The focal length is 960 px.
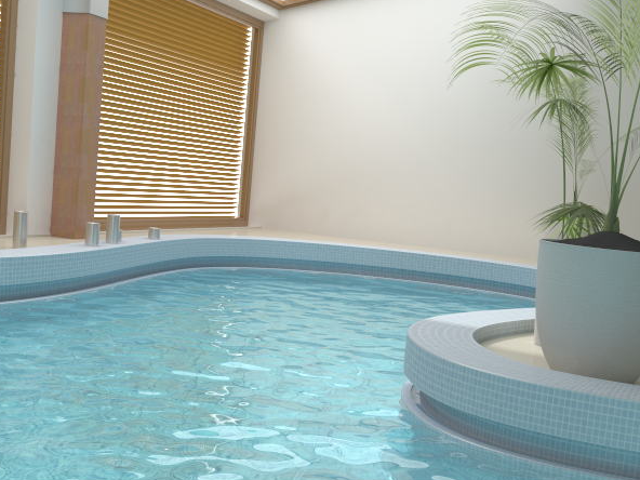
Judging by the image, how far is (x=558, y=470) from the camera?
386 centimetres

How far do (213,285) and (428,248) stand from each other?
5.00 meters

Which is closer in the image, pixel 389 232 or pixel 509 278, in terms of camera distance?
pixel 509 278

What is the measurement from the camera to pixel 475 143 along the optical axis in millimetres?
13138

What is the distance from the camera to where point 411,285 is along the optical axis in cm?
1055

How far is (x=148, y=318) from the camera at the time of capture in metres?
6.81

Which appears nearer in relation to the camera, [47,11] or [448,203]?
[47,11]

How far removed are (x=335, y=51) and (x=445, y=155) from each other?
222 cm

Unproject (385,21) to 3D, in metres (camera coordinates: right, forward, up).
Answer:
(0.92, 13.57, 3.06)

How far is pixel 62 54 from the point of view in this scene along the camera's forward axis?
961cm

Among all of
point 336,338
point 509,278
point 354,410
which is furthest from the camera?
point 509,278

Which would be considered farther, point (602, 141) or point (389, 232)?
point (389, 232)

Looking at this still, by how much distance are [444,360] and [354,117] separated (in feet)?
31.9

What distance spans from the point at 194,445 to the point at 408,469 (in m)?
0.85

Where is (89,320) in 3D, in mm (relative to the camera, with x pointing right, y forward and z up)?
(-1548, 6503, -544)

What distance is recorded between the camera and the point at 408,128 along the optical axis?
13486mm

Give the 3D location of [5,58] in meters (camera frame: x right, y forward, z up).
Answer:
(-2.95, 9.25, 1.70)

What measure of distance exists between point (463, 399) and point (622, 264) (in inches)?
36.8

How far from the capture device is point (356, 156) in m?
13.8

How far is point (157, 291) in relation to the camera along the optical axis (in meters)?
8.26

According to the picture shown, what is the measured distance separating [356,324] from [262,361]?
1.85 m

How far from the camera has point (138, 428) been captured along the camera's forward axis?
3.98m

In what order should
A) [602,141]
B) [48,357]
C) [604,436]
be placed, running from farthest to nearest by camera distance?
1. [602,141]
2. [48,357]
3. [604,436]
